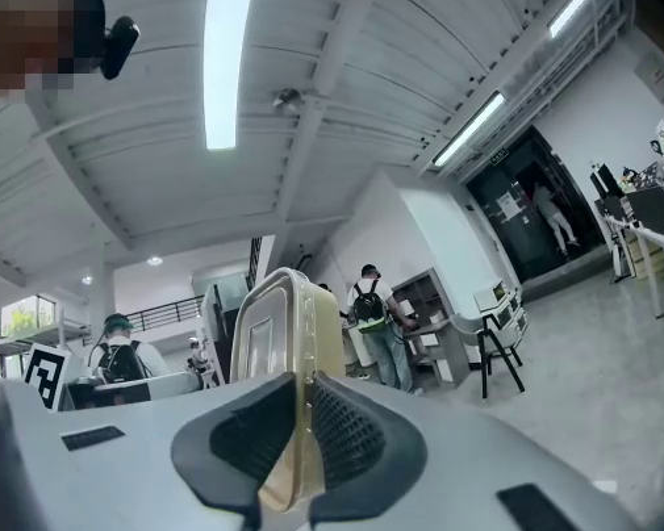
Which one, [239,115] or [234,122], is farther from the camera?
[239,115]

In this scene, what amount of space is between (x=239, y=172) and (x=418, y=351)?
137.99 inches

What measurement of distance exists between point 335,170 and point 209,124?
1.884 metres

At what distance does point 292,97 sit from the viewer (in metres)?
1.137

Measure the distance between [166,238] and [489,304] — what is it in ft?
14.258

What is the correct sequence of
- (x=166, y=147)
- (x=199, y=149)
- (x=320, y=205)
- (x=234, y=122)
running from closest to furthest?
1. (x=234, y=122)
2. (x=166, y=147)
3. (x=199, y=149)
4. (x=320, y=205)

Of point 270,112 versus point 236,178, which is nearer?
point 270,112

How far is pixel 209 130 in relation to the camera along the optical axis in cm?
104.5

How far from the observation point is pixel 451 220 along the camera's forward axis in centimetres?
303.7

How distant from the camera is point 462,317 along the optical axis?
1.973m

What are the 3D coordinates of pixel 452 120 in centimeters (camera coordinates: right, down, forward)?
(183.7, -213.7, 242.0)

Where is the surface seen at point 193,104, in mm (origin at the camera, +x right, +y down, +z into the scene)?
(-1059, -1335, 1132)

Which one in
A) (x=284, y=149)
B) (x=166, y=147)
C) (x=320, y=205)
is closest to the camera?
(x=166, y=147)

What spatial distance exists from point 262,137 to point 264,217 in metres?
1.255

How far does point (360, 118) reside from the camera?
79.40 inches

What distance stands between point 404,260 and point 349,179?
1468mm

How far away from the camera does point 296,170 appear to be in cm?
214.0

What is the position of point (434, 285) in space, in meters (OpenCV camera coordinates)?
(1.284, 0.243, 2.388)

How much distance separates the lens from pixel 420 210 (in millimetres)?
2706

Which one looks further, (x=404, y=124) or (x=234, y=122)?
(x=404, y=124)

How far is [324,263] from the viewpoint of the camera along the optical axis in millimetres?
4823

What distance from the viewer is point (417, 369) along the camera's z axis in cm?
288.7

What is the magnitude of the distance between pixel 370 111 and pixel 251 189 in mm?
1685
